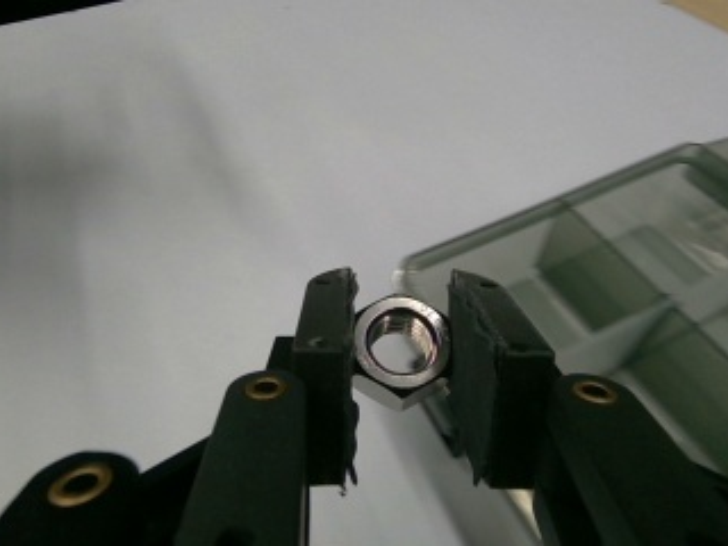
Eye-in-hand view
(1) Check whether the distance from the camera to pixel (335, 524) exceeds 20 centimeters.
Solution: Nope
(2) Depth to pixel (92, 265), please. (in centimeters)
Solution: 21.7 centimeters
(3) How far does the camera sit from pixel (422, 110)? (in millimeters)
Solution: 273 millimeters
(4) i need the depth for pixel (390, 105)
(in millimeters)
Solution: 278 millimeters
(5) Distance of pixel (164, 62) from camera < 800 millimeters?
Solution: Yep
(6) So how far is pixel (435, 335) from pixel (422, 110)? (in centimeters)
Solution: 20.7 centimeters
